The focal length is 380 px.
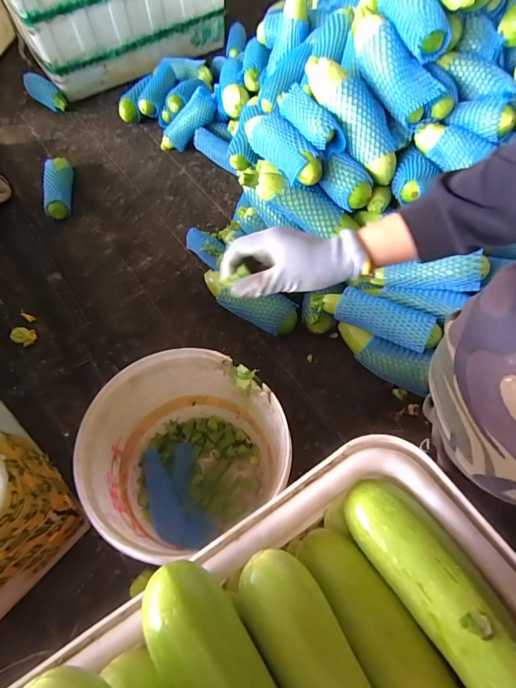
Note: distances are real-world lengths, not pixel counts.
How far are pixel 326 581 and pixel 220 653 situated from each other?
0.103 meters

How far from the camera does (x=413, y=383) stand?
2.314ft

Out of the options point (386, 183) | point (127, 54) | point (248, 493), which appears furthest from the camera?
point (127, 54)

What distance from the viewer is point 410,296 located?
72.4cm

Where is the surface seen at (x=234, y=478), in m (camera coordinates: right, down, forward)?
(-0.042, 0.237, 0.678)

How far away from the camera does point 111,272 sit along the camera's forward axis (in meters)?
0.916

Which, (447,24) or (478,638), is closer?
(478,638)

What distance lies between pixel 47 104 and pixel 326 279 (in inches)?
52.83

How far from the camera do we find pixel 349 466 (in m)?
0.342

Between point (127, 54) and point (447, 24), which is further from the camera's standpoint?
point (127, 54)

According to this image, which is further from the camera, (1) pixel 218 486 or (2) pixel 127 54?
(2) pixel 127 54

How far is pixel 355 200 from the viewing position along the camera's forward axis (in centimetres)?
72.2

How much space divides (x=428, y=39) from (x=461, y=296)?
0.432m

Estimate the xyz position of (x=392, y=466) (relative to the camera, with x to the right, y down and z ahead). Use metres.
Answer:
(0.117, 0.107, 0.335)

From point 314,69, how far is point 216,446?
71.1 cm

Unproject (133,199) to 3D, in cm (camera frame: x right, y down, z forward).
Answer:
(-33.5, -39.0, 103.6)

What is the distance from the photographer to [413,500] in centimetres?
33.1

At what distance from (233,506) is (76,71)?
1.358 metres

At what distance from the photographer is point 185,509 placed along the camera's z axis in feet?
2.076

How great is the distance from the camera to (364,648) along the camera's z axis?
28.8 centimetres

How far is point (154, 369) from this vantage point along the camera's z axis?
53.3 centimetres

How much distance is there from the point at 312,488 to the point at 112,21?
4.796ft

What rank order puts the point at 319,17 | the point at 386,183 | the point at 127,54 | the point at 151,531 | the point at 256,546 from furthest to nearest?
the point at 127,54, the point at 319,17, the point at 386,183, the point at 151,531, the point at 256,546
